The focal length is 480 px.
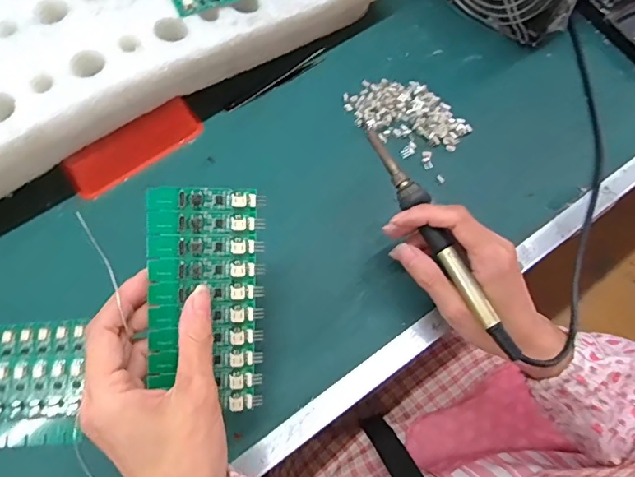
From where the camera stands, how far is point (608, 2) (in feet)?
1.703

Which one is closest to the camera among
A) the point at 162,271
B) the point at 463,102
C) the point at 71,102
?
the point at 162,271

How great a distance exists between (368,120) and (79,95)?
0.823 feet

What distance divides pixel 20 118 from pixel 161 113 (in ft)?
0.378

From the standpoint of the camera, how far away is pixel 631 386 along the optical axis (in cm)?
35.6

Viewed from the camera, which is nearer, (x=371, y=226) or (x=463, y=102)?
(x=371, y=226)

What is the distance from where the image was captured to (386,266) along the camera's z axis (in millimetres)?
406

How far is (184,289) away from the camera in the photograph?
28.5cm

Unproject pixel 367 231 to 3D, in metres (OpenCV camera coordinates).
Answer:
(0.044, -0.006, 0.419)

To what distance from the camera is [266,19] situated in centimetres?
41.1

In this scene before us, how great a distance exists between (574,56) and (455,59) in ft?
0.403

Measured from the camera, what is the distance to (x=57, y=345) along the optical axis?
379 mm

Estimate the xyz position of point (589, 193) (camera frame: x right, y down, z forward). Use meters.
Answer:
(0.244, -0.040, 0.430)

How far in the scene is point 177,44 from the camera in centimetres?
38.8

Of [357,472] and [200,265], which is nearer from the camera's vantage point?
[200,265]

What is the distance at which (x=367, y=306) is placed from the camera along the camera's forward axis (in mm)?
398

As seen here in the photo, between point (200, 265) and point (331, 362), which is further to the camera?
point (331, 362)

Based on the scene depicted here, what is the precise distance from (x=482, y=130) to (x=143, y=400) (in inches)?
14.76

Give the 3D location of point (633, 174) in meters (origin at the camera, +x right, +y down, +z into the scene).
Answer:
(0.287, -0.058, 0.436)

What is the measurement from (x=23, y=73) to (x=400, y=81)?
33.4 cm

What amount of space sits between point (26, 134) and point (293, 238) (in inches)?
8.57

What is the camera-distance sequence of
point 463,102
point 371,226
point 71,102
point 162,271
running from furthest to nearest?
point 463,102 > point 371,226 > point 71,102 > point 162,271

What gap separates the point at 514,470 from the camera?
1.383ft
